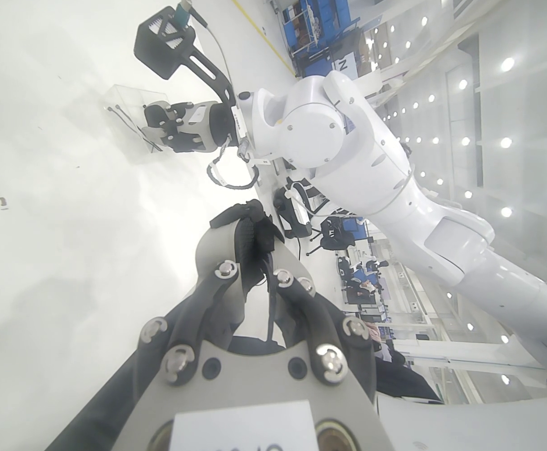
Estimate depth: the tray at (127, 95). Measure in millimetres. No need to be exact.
It's about 305mm away.
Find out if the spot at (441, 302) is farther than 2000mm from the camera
yep
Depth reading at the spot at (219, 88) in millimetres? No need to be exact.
It's about 220mm away.
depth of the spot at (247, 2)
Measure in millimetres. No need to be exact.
It's about 2922mm away.
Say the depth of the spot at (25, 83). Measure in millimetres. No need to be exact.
198mm, roughly.
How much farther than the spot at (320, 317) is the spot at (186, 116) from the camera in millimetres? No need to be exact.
Something like 202mm.
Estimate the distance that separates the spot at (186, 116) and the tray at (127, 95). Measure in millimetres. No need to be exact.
Best guess: 127mm.
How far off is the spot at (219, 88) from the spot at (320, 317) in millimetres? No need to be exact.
roughly 249mm
